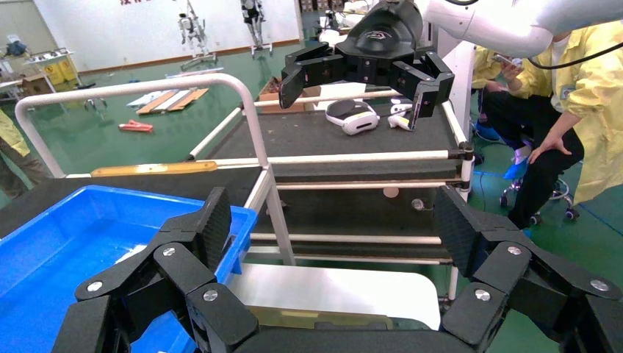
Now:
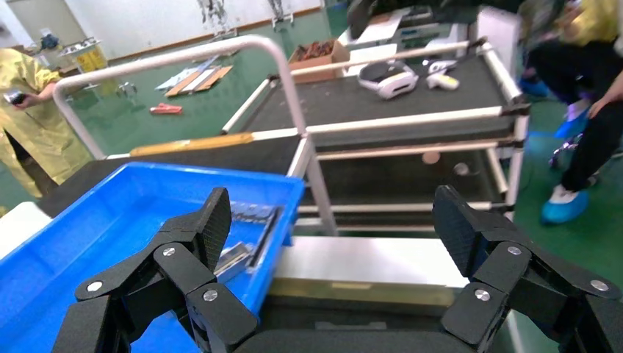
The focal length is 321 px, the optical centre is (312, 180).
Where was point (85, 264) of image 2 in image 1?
[31, 286]
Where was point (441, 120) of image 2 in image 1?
[397, 159]
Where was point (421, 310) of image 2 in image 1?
hidden
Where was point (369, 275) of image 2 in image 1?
[319, 304]
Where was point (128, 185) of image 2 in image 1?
[86, 208]
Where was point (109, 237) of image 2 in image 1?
[60, 260]
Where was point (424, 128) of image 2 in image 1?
[381, 165]
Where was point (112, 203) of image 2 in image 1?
[66, 225]
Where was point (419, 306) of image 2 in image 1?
hidden
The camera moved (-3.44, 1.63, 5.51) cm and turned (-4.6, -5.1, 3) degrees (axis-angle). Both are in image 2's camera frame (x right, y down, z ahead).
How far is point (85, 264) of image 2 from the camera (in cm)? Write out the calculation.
Match in image 1: (31, 286)
Lens distortion: small
Without the rotation = (31, 286) rotated by (4.6, 5.1, -3) degrees = (88, 264)
Parallax in x = 88 - 85 = 3 px, too small to triangulate
Depth by eye ≈ 48.8 cm
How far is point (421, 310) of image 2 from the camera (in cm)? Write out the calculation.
Match in image 1: hidden, so can't triangulate
Depth by eye ≈ 61.1 cm
